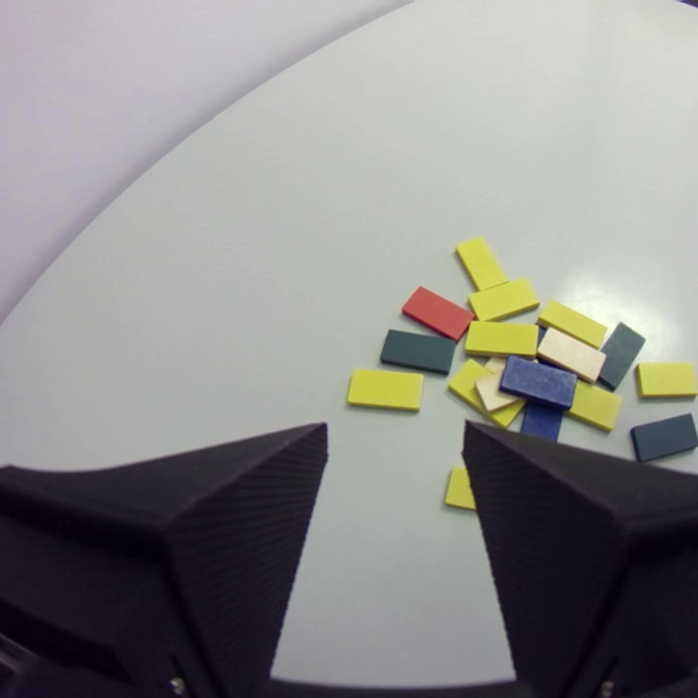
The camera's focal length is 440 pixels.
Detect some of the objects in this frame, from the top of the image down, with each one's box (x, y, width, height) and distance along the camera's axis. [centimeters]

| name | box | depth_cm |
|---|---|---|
| yellow block | [456, 238, 51, 52] | 29.1 |
| yellow block | [468, 278, 72, 43] | 27.0 |
| red block | [402, 287, 72, 54] | 26.8 |
| yellow block | [537, 301, 69, 48] | 25.6 |
| yellow block | [464, 321, 74, 37] | 25.6 |
| dark blue block | [597, 324, 48, 66] | 24.2 |
| dark green block | [380, 330, 76, 45] | 26.0 |
| dark blue block | [499, 356, 78, 54] | 23.1 |
| yellow block | [448, 359, 76, 69] | 24.5 |
| yellow block | [347, 369, 77, 43] | 25.1 |
| yellow block | [566, 381, 55, 50] | 22.8 |
| dark blue block | [521, 402, 43, 39] | 22.8 |
| yellow block | [444, 466, 32, 45] | 21.4 |

